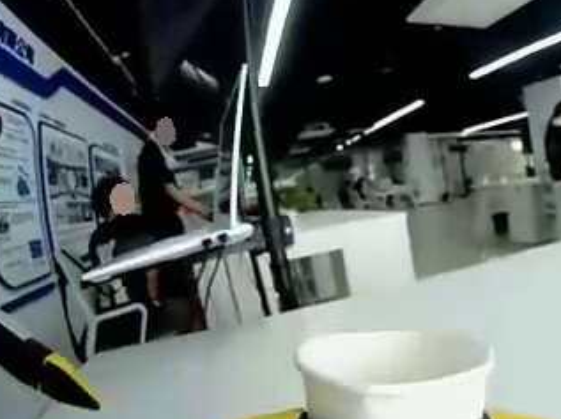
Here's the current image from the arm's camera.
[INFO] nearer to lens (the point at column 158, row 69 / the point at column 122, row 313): the point at column 158, row 69
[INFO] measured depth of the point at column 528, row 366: 0.25 m
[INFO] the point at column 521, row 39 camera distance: 3.58 m
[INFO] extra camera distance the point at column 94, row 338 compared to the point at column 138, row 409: 1.22 m
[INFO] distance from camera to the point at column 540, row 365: 0.25 m
